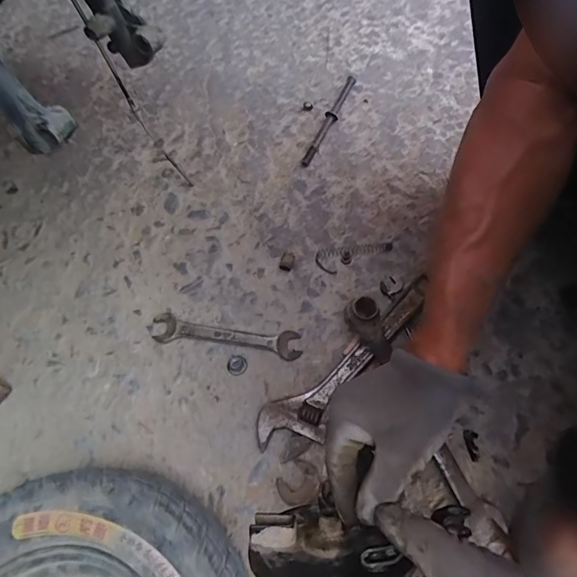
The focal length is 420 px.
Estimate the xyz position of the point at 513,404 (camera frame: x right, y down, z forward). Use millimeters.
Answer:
(248, 128, 462)

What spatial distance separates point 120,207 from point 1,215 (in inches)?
7.23

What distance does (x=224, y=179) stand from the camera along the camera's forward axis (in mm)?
646

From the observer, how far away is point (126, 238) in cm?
61.0

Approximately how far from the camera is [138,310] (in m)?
0.558

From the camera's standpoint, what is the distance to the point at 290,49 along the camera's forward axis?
0.785 metres

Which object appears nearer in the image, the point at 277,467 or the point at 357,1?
the point at 277,467

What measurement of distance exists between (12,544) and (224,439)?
20.6 cm

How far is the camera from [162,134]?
0.703 metres

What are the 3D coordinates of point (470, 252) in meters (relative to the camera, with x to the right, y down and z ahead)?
(0.137, -0.027, 0.315)

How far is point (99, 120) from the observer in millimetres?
722

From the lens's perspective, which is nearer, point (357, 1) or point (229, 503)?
point (229, 503)

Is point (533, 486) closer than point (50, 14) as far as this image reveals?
Yes

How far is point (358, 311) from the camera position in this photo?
47.5 cm

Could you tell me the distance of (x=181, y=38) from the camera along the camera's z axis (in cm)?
83.5

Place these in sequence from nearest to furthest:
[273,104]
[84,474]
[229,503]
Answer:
[84,474]
[229,503]
[273,104]

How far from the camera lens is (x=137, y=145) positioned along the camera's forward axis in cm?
69.3

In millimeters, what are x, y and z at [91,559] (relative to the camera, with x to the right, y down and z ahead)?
(-173, 239, 368)

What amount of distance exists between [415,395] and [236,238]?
14.70 inches

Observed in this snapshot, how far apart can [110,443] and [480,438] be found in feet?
1.343

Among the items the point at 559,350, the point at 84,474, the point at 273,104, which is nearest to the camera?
the point at 84,474

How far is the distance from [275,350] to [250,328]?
46 mm

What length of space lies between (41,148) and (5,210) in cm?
35.2
